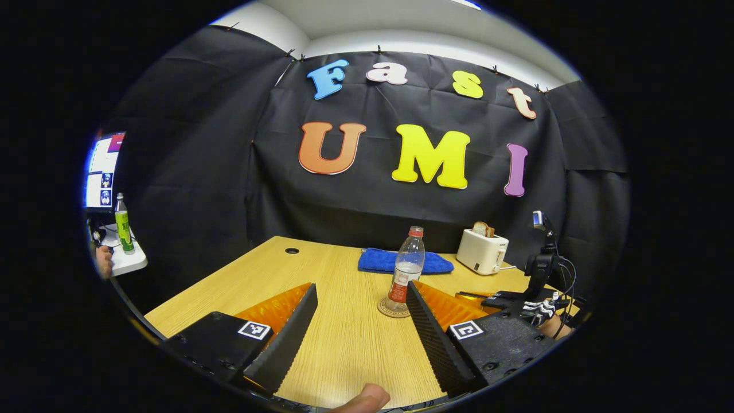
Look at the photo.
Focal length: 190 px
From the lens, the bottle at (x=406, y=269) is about 313 millimeters away.
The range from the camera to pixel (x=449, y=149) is 682 millimeters.
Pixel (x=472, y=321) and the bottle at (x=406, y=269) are 256 millimeters apart.
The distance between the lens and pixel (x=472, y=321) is 65 millimeters.
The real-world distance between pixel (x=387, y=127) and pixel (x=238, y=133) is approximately 648 millimeters.
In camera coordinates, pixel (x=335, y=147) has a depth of 701 millimeters.
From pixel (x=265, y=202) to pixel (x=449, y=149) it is 845 millimeters.
